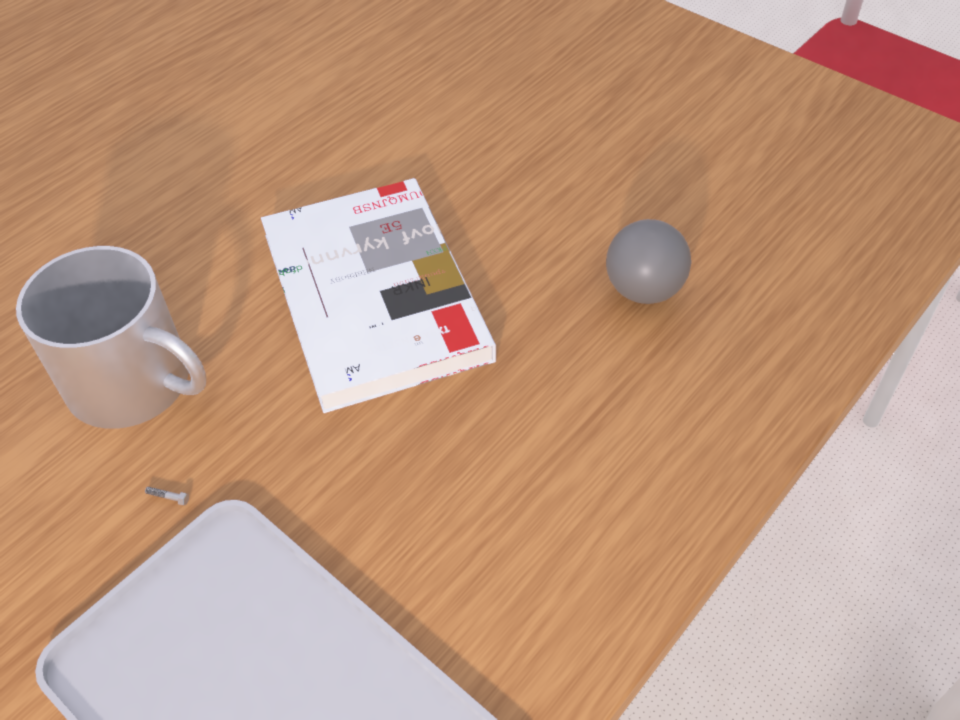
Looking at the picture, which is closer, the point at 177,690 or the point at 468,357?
the point at 177,690

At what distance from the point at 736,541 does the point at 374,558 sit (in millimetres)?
227

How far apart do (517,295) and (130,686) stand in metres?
0.378

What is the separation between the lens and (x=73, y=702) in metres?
0.580

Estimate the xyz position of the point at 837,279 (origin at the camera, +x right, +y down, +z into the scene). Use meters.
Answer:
(0.272, -0.061, 0.773)

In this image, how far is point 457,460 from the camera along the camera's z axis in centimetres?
67.9

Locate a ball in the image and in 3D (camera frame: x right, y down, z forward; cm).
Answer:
(648, 261), at (11.9, -6.9, 71.6)

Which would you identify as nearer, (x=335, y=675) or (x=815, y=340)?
(x=335, y=675)

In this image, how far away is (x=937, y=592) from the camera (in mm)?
1610

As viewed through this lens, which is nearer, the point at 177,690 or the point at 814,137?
the point at 177,690

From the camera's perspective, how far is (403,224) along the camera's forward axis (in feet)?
2.597

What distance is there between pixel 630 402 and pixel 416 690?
247mm

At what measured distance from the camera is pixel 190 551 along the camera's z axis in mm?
638

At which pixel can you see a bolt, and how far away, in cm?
(168,495), 66.0 cm

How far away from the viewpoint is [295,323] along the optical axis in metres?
0.756

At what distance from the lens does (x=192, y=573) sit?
0.629 m

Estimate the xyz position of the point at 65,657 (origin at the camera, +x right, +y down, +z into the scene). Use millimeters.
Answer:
(-243, 174, 597)

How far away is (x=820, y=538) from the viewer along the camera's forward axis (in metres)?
1.673

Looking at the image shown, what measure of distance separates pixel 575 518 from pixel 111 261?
35.8 cm
